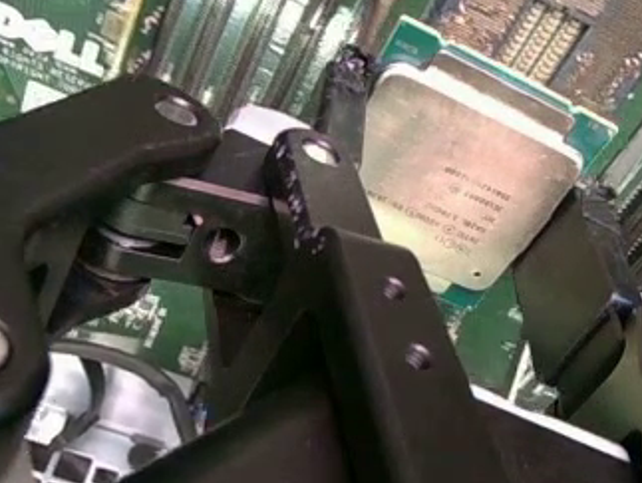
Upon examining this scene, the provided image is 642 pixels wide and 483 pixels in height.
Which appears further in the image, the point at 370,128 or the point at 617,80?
the point at 617,80

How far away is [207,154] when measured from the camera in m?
0.11

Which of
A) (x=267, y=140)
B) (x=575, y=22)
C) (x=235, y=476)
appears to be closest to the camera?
(x=235, y=476)

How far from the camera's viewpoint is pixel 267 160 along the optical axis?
116 millimetres

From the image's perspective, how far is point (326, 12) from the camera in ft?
0.56

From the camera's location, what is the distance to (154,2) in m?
0.17

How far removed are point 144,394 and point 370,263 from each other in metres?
0.21

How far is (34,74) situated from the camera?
19.1 cm

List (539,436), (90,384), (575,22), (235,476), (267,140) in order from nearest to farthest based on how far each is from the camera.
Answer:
(235,476)
(539,436)
(267,140)
(575,22)
(90,384)

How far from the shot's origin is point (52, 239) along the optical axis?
8.8 cm

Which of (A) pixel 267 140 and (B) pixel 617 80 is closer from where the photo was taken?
(A) pixel 267 140

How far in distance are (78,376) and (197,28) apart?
14.4 cm

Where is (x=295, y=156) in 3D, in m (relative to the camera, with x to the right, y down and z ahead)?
(-0.003, -0.012, 0.109)

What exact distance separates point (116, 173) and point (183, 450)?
0.120 ft

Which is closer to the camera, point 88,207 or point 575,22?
point 88,207

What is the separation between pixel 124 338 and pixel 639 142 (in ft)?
0.52

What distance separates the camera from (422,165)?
144 mm

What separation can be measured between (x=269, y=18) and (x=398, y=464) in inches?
5.00

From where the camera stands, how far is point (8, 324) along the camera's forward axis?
6.8cm

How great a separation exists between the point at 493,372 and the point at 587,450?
0.486ft

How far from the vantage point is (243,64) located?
179 millimetres

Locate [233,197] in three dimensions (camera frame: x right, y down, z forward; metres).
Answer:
(-0.011, -0.006, 0.107)

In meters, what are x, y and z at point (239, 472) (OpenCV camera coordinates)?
(-0.007, 0.019, 0.068)
